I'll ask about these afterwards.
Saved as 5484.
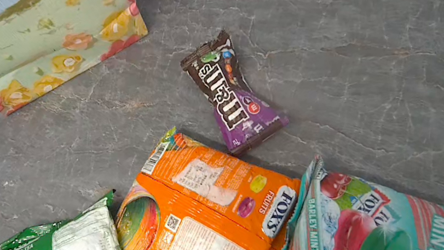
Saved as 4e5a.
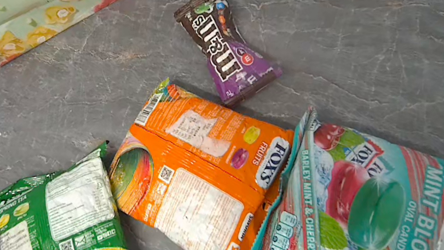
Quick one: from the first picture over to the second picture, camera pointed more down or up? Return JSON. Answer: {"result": "down"}
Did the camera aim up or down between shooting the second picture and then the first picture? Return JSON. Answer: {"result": "up"}
